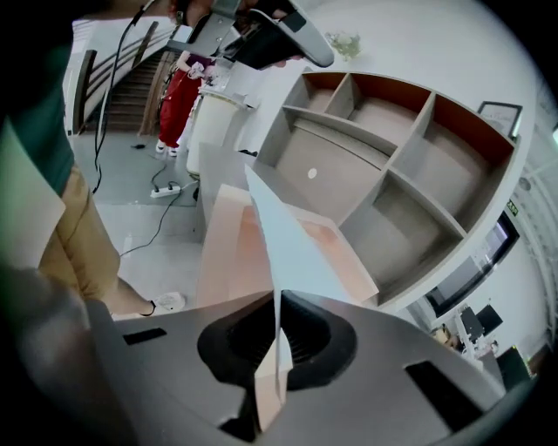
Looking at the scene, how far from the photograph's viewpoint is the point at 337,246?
30.8cm

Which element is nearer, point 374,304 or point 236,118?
point 374,304

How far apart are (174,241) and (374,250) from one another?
3.798 feet

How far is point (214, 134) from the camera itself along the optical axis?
37.92 inches

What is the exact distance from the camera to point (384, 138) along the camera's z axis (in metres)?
0.26

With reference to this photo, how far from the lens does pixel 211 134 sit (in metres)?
0.95

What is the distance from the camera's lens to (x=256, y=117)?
1010 millimetres

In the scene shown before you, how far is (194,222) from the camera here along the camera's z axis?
2.751 feet

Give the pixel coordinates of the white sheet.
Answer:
(293, 240)

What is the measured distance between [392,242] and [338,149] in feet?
1.38

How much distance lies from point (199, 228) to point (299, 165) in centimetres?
77.8

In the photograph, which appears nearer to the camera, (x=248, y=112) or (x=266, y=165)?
(x=266, y=165)

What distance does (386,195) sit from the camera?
0.36 m

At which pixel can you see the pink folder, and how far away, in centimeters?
[227,253], 16.3 centimeters

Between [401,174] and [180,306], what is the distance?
3.350 ft

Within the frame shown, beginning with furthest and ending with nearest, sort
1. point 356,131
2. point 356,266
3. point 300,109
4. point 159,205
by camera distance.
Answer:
point 159,205 > point 300,109 > point 356,131 > point 356,266

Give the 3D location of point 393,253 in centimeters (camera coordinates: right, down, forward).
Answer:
(36.5, 9.4, 35.2)

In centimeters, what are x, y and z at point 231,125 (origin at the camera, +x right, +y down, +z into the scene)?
(-57.1, -113.3, 121.9)

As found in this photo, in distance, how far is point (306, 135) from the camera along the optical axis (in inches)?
23.97
